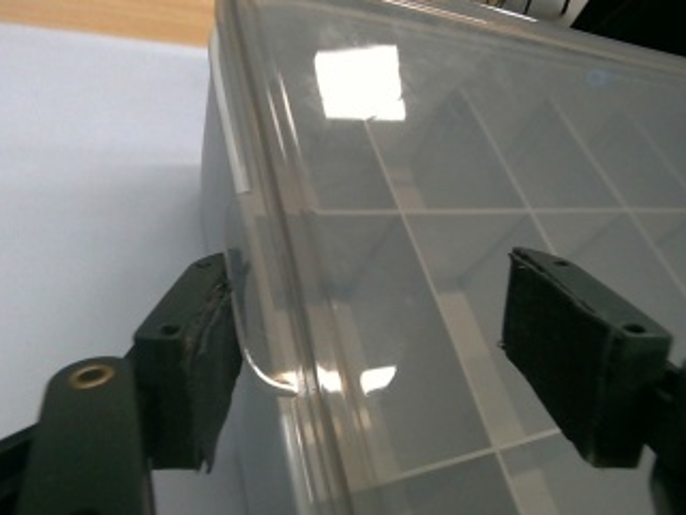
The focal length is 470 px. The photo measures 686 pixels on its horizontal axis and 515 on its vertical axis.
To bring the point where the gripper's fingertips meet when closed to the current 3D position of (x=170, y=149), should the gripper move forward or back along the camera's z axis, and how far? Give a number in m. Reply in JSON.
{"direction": "forward", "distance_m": 0.102}

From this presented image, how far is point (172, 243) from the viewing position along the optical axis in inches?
7.46

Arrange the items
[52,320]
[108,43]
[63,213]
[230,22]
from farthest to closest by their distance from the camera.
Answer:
[108,43]
[63,213]
[52,320]
[230,22]

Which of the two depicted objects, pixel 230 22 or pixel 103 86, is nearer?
pixel 230 22

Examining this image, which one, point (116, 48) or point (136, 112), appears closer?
point (136, 112)

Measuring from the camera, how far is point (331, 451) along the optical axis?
88 mm

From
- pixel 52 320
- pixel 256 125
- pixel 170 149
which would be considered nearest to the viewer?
pixel 256 125

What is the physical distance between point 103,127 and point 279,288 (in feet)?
0.568

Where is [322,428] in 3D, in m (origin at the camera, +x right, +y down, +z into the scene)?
(-0.004, 0.033, 0.090)

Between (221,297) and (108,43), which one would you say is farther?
(108,43)

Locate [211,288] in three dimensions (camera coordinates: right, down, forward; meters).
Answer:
(-0.024, 0.006, 0.082)

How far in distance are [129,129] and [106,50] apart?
59 millimetres

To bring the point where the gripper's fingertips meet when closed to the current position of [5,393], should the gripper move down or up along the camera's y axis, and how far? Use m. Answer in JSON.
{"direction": "down", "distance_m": 0.035}

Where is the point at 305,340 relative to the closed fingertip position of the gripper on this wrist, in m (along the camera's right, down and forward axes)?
(-0.012, 0.007, -0.034)

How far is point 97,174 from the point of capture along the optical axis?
0.640 ft

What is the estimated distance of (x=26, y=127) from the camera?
0.642 ft

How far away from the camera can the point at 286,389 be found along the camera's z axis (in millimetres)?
88

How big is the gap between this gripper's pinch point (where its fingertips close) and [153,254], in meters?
0.108

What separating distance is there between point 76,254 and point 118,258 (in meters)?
0.015

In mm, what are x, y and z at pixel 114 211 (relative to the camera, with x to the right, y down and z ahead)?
(-94, -19, 188)

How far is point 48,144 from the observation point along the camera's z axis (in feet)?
0.639

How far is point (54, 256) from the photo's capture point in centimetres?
16.9

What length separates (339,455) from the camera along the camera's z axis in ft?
0.288

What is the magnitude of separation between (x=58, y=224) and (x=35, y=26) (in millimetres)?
126

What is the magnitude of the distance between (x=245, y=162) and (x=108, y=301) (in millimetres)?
104

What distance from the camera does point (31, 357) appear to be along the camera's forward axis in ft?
0.488
